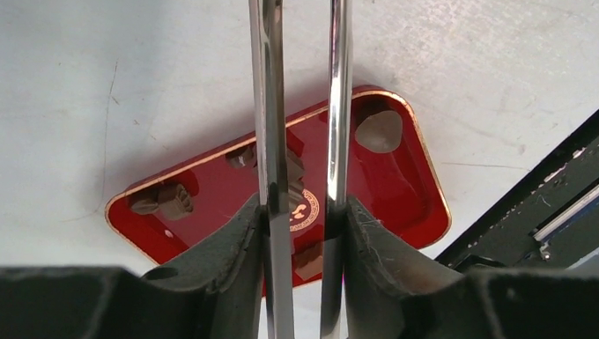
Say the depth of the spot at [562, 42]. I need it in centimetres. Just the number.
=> 22.9
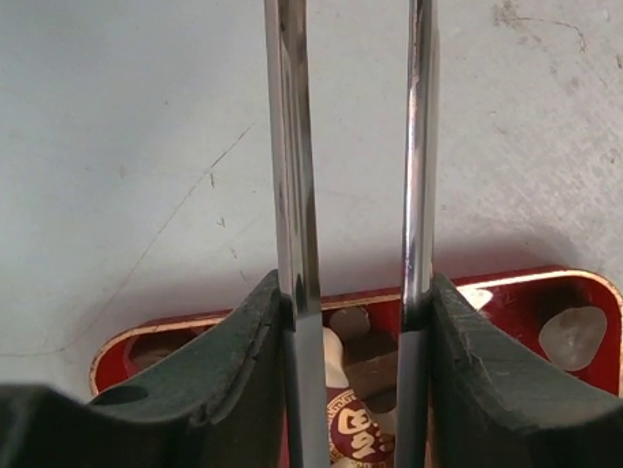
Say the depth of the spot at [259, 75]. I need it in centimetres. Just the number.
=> 23.6
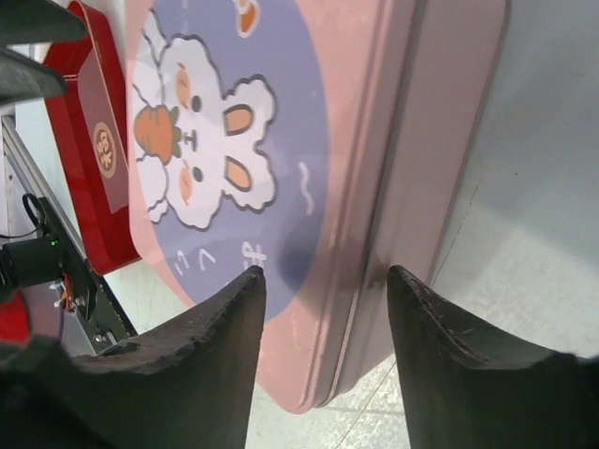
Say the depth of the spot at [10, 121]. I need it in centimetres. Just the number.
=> 71.3
